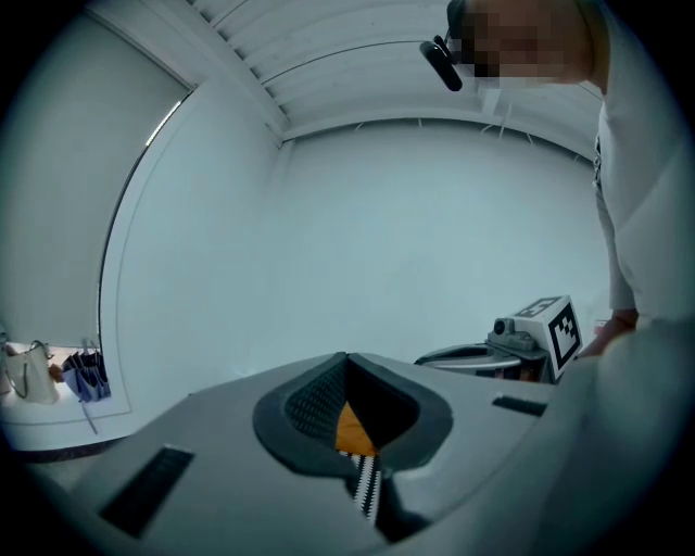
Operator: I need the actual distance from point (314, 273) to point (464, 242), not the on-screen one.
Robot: Point (464, 242) lies at a distance from point (314, 273) of about 105.4 centimeters.
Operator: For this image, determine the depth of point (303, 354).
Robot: Point (303, 354) appears at a camera distance of 108.5 centimeters.
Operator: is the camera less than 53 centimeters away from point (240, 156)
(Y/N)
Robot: N
